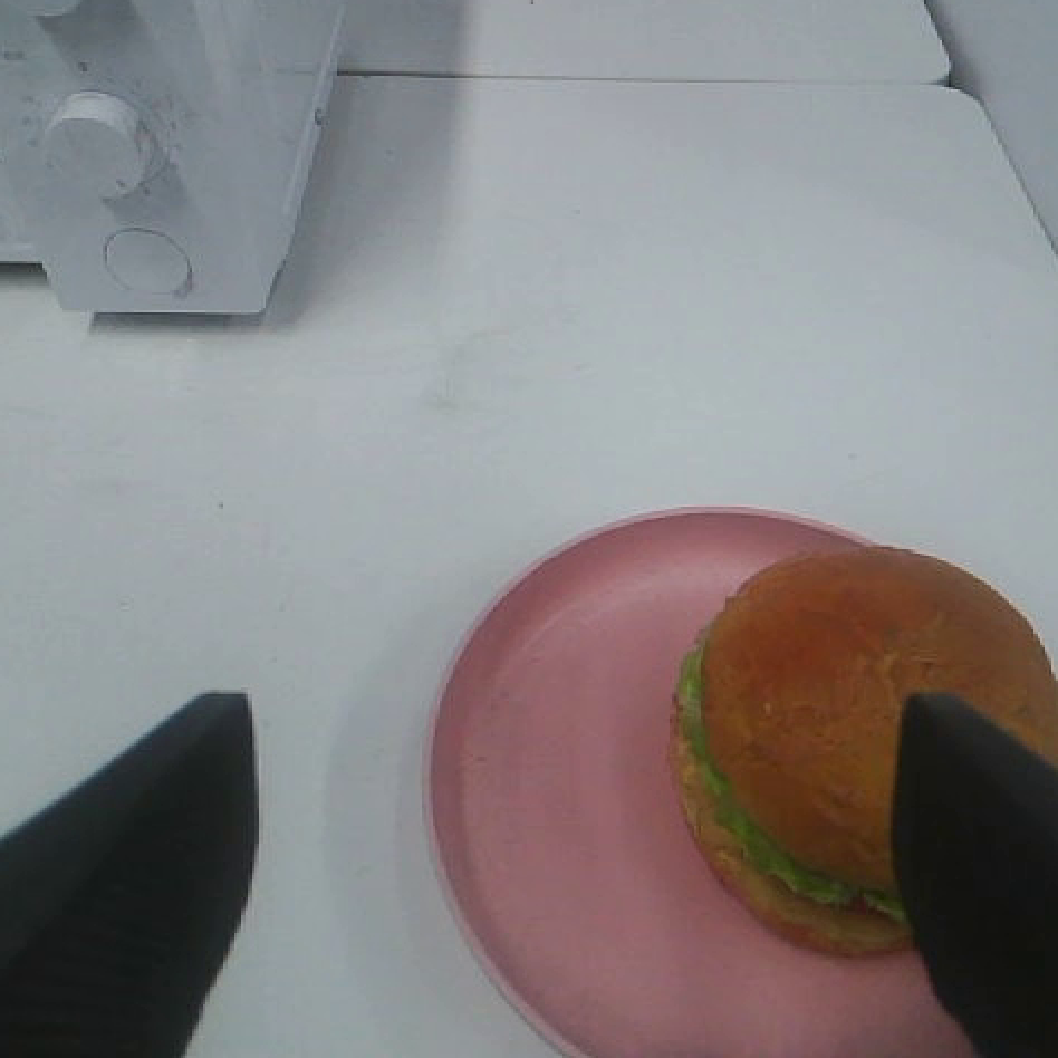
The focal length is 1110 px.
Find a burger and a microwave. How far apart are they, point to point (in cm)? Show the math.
Burger: pixel (800, 677), depth ≈ 30.4 cm
Microwave: pixel (117, 137), depth ≈ 42.9 cm
Offset in the image plane ≈ 30.0 cm
Depth offset = 42.9 - 30.4 = 12.5 cm
Straight-line distance = √(offset in the image plane² + depth offset²) = √(30.0² + 12.5²) = 32.5 cm
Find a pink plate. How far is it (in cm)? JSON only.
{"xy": [597, 918], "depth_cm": 34.6}
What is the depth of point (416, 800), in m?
0.378
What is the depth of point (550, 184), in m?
0.624
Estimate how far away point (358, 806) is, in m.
0.375
